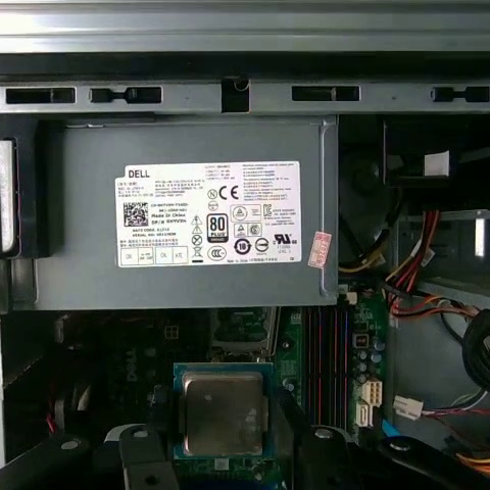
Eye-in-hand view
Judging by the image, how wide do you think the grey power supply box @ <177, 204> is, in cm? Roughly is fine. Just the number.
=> 8
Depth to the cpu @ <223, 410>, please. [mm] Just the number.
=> 151
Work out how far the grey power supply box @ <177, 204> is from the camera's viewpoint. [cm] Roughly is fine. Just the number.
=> 17
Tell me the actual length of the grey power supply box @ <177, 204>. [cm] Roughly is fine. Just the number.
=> 12
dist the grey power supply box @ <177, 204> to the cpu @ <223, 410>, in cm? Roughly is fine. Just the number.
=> 8
